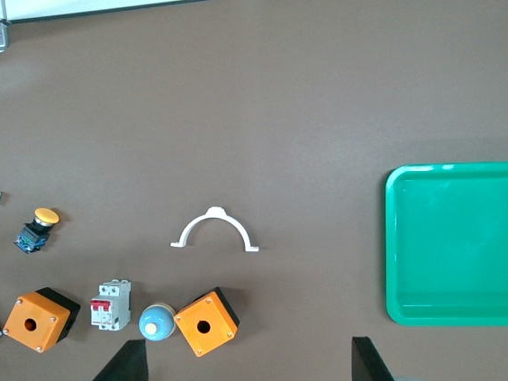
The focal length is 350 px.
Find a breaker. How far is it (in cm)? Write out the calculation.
Position in the image: (111, 305)
Endpoints: (110, 281), (110, 330)
Size in the image = 330 - 281 = 49 px
Physical size ~ 8.1 cm
Distance = focal length * physical size / size in the image = 350 * 8.1 / 49 = 57.9 cm
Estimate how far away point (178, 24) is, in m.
0.592
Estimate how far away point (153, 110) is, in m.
0.605
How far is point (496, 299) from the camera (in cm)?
58.3
